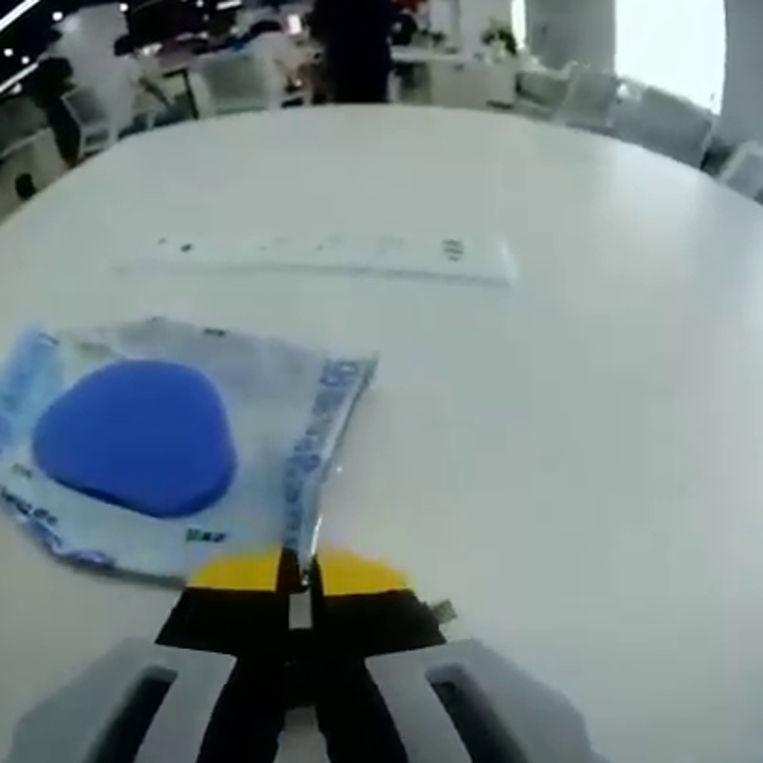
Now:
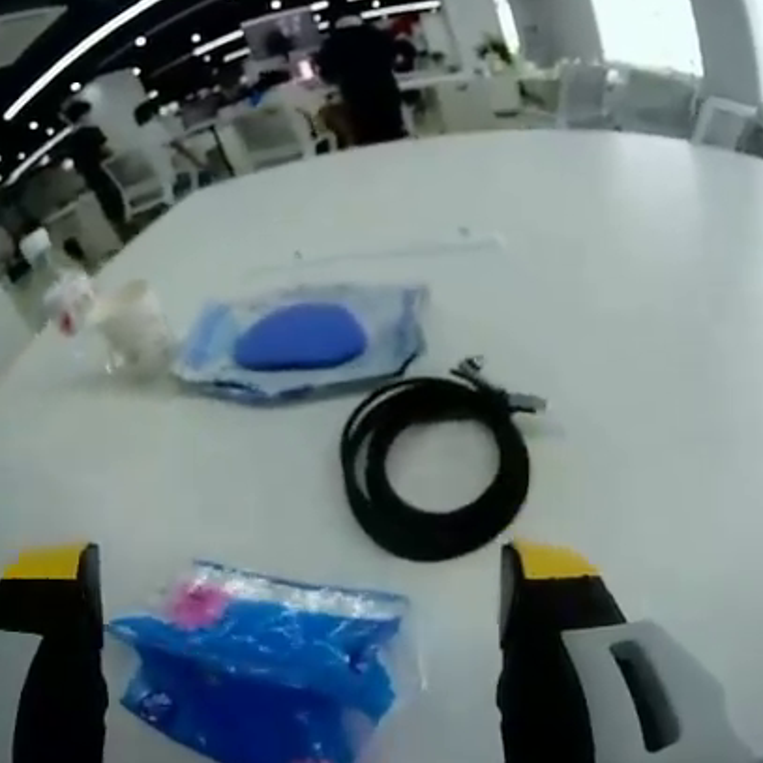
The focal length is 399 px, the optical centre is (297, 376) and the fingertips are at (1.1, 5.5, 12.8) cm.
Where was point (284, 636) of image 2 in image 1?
out of view
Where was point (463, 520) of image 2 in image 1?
out of view
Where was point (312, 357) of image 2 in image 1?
[138, 488]
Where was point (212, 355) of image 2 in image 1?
[16, 431]
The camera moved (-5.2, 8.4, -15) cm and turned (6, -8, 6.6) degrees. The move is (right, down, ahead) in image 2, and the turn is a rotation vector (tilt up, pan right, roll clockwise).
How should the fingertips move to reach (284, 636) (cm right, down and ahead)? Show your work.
Match in image 1: out of view, so can't triangulate
Depth ≈ 15.5 cm
Right of the camera ≈ -0.6 cm
Down from the camera ≈ 12.0 cm
From the fingertips = (right, down, depth) - fingertips = (-0.6, 12.0, 15.5) - (1.1, 5.5, 12.8) = (-1.7, 6.5, 2.7) cm
Between the fingers? no
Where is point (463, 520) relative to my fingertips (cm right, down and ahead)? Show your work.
Match in image 1: out of view, so can't triangulate
Depth ≈ 17.3 cm
Right of the camera ≈ 8.1 cm
Down from the camera ≈ 7.0 cm
From the fingertips = (right, down, depth) - fingertips = (8.1, 7.0, 17.3) - (1.1, 5.5, 12.8) = (7.0, 1.5, 4.5) cm
Between the fingers? no
